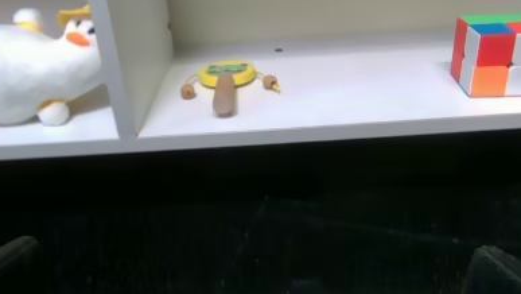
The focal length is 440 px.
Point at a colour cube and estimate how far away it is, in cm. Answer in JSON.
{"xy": [502, 42], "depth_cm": 30.4}
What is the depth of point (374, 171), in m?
0.393
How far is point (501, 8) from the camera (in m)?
0.432
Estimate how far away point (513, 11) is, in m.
0.432
